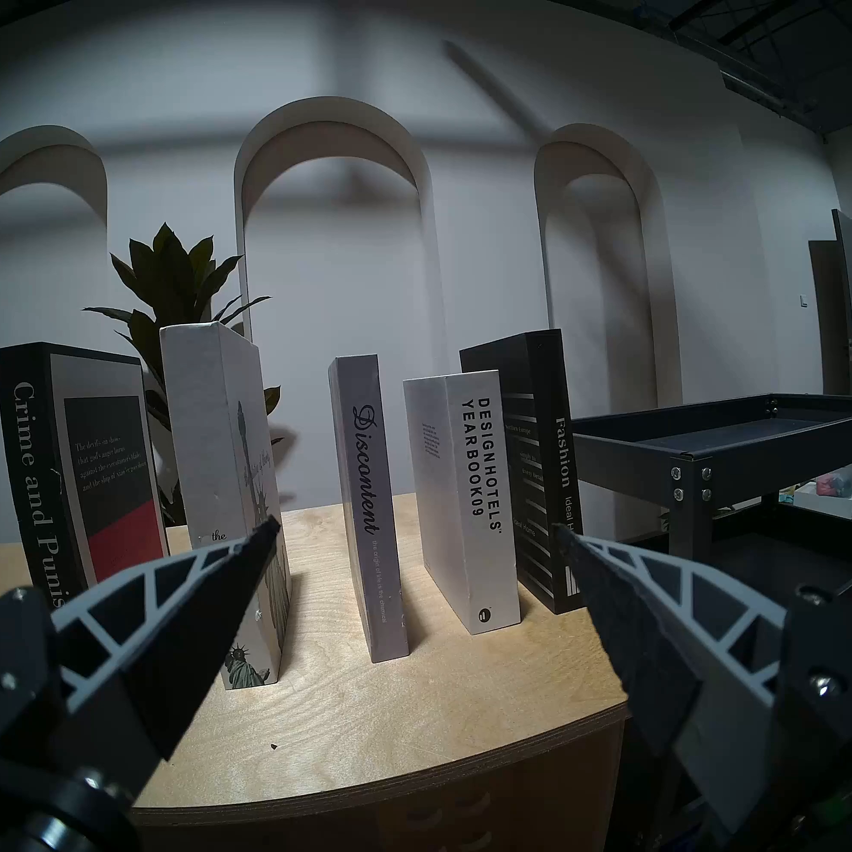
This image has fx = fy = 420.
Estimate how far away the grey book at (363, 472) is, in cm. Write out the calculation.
Real size ≈ 23.8 cm
Edge pixels: (351, 356), (384, 660)
Size in the image = √((384 − 351)² + (660 − 356)²) = 306 px
Distance = focal length × real size ÷ size in the image = 420 × 23.8 ÷ 306 = 32.7 cm
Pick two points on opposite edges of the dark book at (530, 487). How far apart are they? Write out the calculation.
Real size ≈ 25.2 cm
Edge pixels: (509, 337), (548, 607)
Size in the image = √((548 − 509)² + (607 − 337)²) = 273 px
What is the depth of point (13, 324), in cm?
143.1
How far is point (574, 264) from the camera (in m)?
2.10
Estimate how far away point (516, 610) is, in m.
0.35
